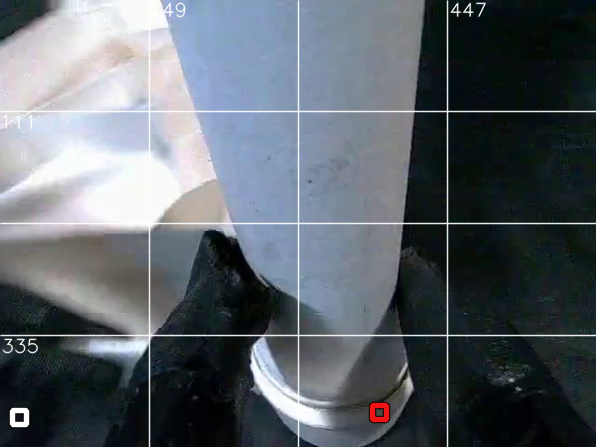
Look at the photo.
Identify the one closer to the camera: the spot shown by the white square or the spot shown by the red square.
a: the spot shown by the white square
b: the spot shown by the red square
b
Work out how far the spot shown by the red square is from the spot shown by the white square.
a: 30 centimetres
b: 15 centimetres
b
